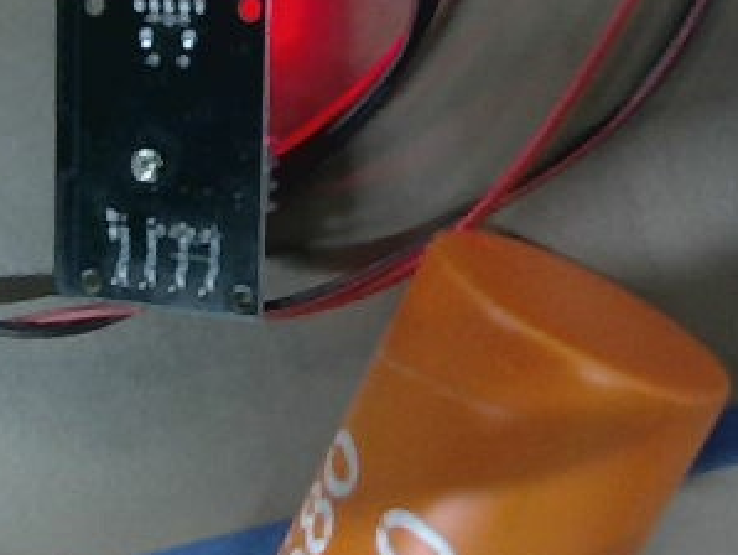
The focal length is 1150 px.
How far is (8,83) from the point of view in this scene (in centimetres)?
19.5

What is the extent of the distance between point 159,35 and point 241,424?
0.238ft

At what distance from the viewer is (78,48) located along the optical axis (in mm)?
175

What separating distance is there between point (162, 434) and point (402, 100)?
7.5 cm

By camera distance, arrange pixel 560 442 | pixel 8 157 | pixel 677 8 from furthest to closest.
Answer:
pixel 8 157
pixel 677 8
pixel 560 442

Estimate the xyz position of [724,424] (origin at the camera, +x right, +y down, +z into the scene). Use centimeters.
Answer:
(5.9, 2.4, 19.6)

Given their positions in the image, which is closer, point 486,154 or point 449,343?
point 449,343

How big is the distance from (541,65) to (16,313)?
103 mm

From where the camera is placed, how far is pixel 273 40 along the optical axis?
187 millimetres

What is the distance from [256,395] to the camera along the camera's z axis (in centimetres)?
20.5

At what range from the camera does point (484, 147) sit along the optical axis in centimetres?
18.7

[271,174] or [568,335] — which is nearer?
[568,335]

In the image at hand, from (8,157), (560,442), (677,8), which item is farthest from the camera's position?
(8,157)

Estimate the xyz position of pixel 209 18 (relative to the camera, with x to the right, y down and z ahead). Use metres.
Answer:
(-0.024, -0.039, 0.171)

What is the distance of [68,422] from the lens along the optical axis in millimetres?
211

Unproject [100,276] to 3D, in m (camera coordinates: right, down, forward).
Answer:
(-0.043, 0.000, 0.184)

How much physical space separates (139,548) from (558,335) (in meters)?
0.10

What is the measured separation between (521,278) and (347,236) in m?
0.04

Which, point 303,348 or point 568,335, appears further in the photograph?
point 303,348

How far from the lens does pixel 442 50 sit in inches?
7.24

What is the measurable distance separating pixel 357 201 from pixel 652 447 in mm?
63

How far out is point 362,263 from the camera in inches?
7.68

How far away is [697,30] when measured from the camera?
17.8 cm
